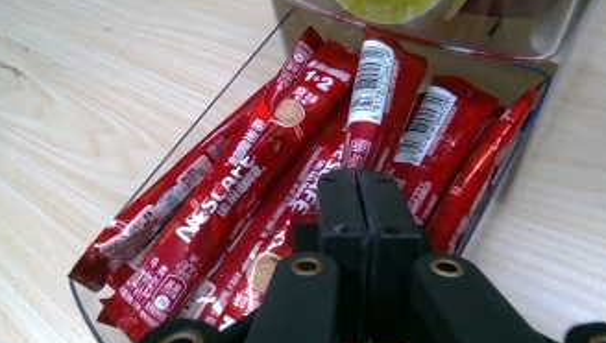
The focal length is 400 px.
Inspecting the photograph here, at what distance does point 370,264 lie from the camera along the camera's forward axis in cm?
7.8

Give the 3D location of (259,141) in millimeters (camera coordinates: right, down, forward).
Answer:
(-17, -12, 156)

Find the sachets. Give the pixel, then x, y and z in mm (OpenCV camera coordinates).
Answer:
(292, 163), at (-4, -3, 167)

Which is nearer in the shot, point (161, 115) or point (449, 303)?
point (449, 303)

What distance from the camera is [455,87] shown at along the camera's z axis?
0.152 meters

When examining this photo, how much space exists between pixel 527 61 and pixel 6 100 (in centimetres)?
38.0

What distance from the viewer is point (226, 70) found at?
1.022 ft

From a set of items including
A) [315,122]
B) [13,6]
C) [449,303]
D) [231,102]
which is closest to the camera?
[449,303]

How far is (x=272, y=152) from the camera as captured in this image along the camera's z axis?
15.7 cm

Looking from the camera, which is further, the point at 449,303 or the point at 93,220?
the point at 93,220

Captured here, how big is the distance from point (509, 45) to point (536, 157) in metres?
0.114

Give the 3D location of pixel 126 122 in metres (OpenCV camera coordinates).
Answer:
(-0.128, -0.036, 0.294)

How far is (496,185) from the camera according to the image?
0.447 feet

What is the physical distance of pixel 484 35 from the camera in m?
0.133

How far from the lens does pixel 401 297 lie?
7.7 cm

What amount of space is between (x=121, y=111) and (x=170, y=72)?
50mm

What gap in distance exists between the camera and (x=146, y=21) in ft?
1.226
